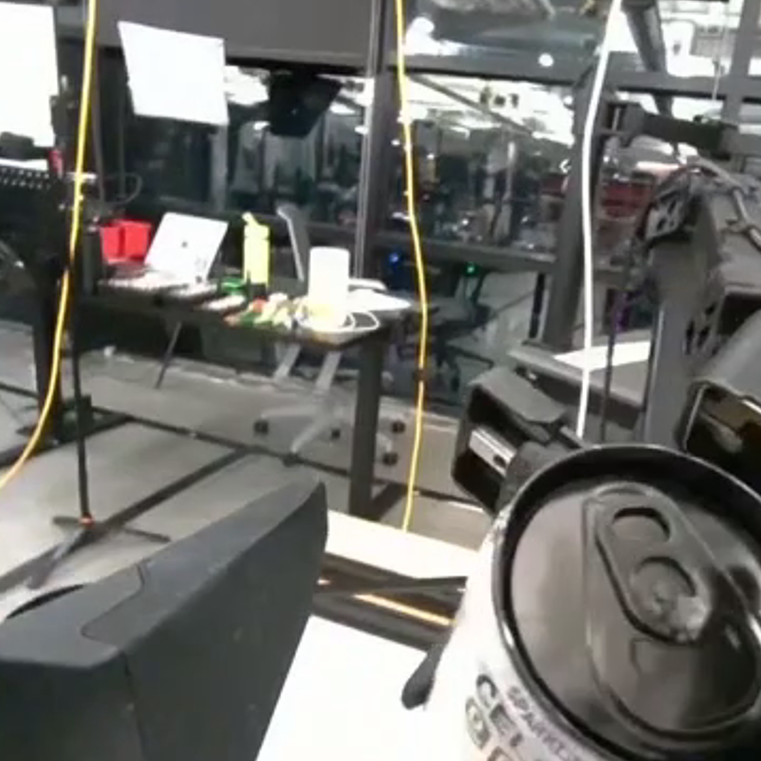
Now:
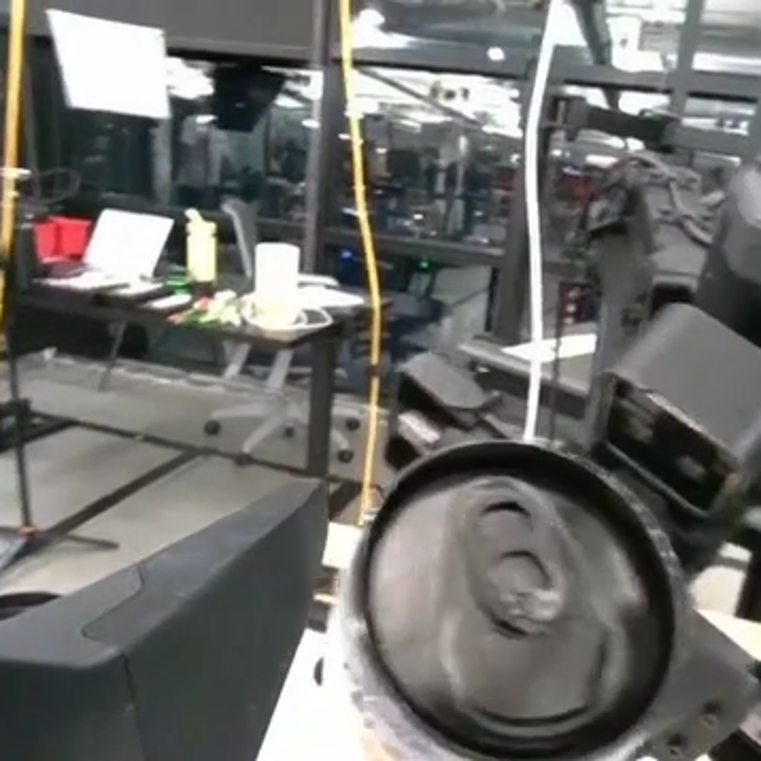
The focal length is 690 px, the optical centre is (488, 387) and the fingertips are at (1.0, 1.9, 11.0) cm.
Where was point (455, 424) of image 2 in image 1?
[532, 438]
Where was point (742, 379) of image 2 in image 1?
out of view
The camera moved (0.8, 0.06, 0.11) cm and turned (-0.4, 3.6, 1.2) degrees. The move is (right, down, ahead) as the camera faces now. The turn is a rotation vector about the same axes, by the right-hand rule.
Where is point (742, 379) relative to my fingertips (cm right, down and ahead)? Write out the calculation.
In image 1: out of view, so can't triangulate
Estimated depth ≈ 18.3 cm
Right of the camera = (x - centre x) · depth / focal length = (742 - 488) · 18.3 / 690 = 6.7 cm
Down from the camera = (y - centre y) · depth / focal length = (379 - 387) · 18.3 / 690 = -0.2 cm
From the fingertips = (right, down, depth) - fingertips = (6.7, -0.2, 18.3) - (1.0, 1.9, 11.0) = (5.7, -2.1, 7.3) cm
Between the fingers? no
